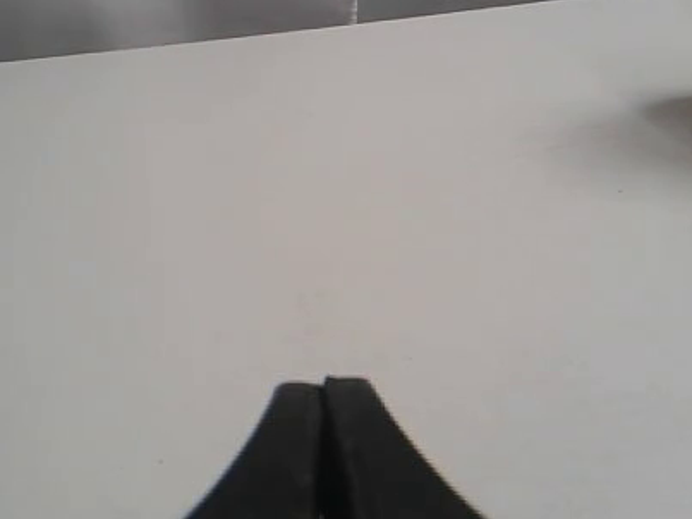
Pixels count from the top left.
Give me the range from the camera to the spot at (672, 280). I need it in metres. Close to 0.382 metres.
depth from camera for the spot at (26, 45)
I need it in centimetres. Roughly 67.6 centimetres.
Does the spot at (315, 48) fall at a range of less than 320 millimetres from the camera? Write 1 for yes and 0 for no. 0
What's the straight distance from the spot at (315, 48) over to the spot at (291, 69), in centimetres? I get 3.7 centimetres.
